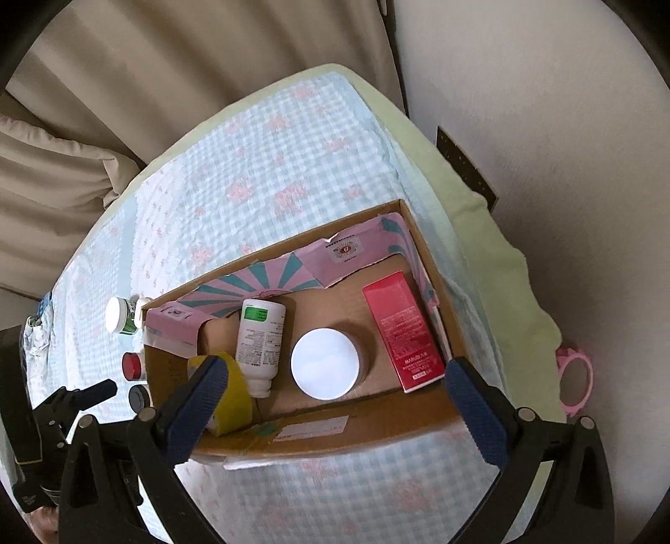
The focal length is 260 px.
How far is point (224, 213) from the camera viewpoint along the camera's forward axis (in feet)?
1.210

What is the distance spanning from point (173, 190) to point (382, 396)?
542mm

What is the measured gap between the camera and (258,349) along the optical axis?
25.0 centimetres

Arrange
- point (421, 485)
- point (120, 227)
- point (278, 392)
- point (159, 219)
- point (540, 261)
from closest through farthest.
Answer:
point (421, 485)
point (278, 392)
point (540, 261)
point (159, 219)
point (120, 227)

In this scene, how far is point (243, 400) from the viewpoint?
0.763 feet

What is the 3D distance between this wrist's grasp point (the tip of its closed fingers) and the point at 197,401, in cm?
7.3

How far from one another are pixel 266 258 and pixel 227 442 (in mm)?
185

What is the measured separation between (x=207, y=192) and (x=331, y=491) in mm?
493

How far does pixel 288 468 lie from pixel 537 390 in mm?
300

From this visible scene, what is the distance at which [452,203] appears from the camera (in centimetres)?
28.8

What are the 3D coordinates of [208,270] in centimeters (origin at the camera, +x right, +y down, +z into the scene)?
(-18.7, -2.2, 34.9)

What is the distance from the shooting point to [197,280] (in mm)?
228

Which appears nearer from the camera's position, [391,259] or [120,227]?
[391,259]

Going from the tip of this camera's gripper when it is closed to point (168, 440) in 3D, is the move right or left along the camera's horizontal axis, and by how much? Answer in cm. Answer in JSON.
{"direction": "left", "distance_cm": 5.3}

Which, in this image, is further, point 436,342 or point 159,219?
point 159,219

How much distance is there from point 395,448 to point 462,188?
12.97 inches

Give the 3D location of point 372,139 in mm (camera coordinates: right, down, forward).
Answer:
(55, -210, 322)

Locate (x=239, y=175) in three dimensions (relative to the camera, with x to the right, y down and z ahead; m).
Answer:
(-0.161, -0.188, 0.385)

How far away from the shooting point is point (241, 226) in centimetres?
35.0

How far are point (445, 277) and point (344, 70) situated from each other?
1.702ft

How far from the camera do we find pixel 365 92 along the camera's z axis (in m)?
0.377

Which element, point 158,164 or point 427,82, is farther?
point 158,164

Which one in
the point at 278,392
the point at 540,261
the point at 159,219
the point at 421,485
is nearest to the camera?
the point at 421,485

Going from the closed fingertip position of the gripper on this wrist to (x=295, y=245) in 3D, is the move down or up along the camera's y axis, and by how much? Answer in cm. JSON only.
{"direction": "up", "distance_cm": 7.0}

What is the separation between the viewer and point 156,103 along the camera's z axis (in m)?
0.438

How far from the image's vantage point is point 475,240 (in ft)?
0.884

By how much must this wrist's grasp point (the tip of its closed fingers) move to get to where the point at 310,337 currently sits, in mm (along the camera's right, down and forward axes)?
(-24, 13, 108)
